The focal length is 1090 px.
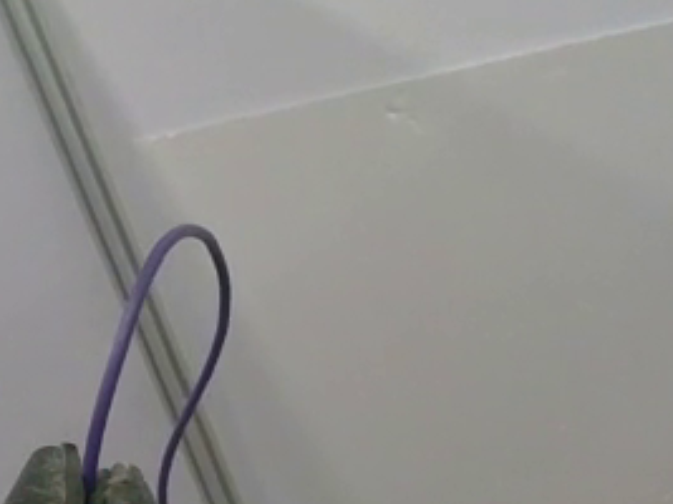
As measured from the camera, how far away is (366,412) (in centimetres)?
101.6

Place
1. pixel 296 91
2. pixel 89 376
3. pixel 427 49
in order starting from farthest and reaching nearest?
pixel 89 376
pixel 296 91
pixel 427 49

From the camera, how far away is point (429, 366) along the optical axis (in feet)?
3.125

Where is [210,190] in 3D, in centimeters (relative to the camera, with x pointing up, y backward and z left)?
(5.6, -101.4, 11.8)

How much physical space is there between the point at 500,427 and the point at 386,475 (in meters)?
0.149

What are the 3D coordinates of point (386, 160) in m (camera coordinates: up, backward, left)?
(0.070, -0.892, -0.035)

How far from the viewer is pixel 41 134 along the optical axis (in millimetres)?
1051

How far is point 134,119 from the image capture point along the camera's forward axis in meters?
1.031

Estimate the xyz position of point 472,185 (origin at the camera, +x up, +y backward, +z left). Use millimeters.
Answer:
(48, -854, -96)

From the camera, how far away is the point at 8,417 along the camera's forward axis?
991mm

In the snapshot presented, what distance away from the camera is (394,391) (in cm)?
98.7

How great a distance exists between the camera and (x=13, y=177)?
1.022 metres

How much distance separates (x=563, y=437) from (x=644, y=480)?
6.6 cm

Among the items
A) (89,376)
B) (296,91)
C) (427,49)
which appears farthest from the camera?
(89,376)

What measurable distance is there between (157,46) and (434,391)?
0.387 meters

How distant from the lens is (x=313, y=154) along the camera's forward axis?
36.51 inches

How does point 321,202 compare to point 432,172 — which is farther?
point 321,202

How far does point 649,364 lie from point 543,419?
0.348 feet

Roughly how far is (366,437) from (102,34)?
1.471 feet

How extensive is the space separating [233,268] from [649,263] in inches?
15.24

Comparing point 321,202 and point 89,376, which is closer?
point 321,202

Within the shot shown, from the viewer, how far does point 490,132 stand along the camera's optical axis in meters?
0.829
